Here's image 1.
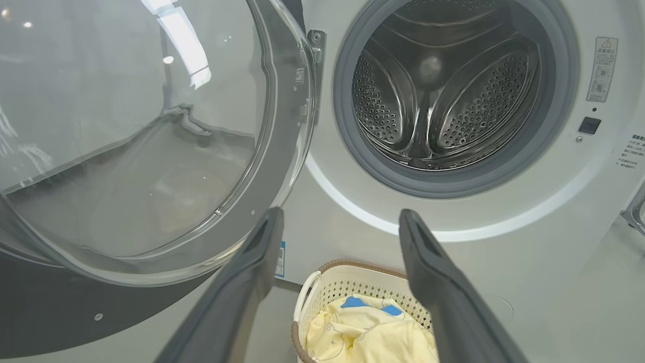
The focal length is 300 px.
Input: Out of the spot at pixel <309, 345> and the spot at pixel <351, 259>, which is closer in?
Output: the spot at pixel <309, 345>
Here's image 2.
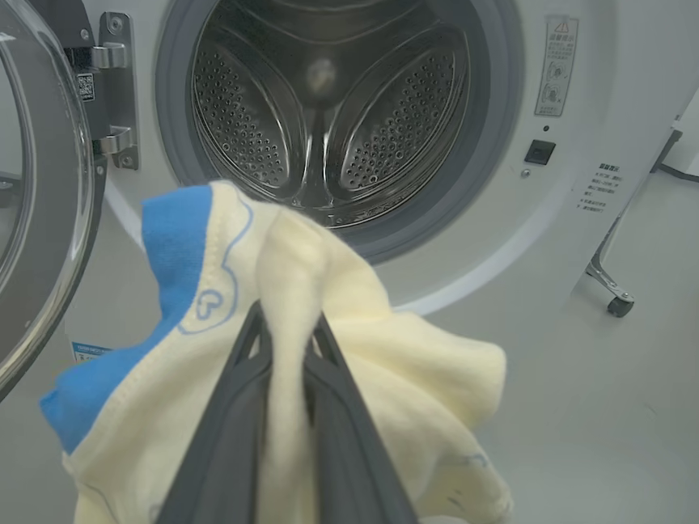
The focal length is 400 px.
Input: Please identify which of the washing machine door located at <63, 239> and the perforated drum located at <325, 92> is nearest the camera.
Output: the washing machine door
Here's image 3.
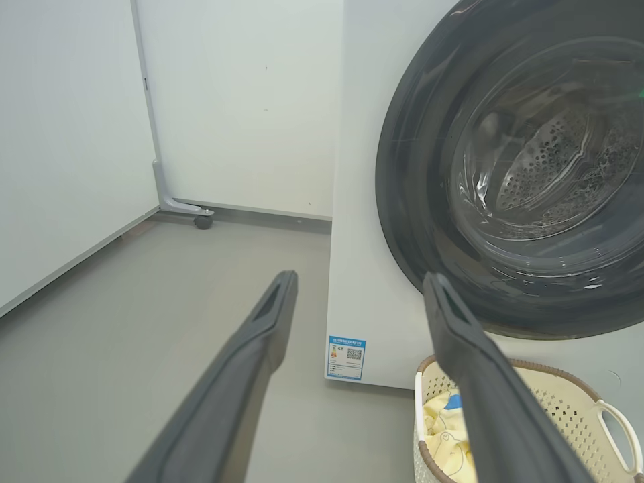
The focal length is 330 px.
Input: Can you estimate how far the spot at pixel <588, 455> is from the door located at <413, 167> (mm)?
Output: 512 mm
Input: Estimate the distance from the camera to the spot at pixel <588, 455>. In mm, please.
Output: 429 mm
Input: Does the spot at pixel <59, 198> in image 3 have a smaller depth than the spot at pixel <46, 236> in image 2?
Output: nope
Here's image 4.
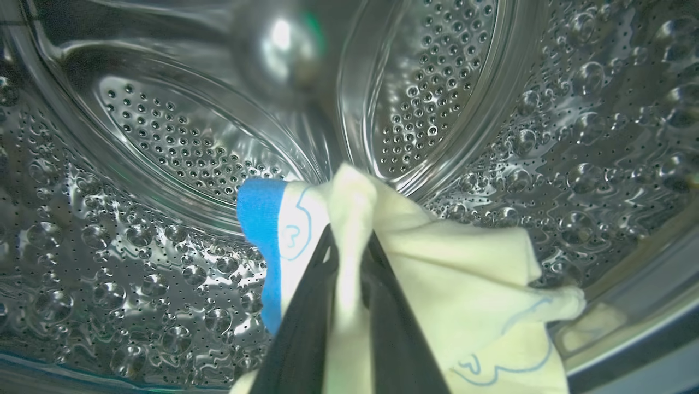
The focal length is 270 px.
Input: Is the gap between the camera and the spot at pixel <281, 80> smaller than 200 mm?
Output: nope
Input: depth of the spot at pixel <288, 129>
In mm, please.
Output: 299 mm
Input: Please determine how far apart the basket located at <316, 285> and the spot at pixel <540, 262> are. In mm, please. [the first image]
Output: 402 mm
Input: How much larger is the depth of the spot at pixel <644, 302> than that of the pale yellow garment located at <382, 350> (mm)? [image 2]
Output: 1222 mm
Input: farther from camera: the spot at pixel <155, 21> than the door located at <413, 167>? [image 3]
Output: yep
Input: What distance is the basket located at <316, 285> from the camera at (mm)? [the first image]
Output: 547 mm
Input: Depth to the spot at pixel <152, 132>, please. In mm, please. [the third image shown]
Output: 1204 mm
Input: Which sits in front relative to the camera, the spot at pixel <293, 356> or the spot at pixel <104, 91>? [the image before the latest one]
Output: the spot at pixel <293, 356>
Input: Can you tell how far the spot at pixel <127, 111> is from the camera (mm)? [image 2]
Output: 364 mm
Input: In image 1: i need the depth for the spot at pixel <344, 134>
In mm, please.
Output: 513 mm
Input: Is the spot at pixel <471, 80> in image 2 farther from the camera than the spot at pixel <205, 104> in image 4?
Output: yep
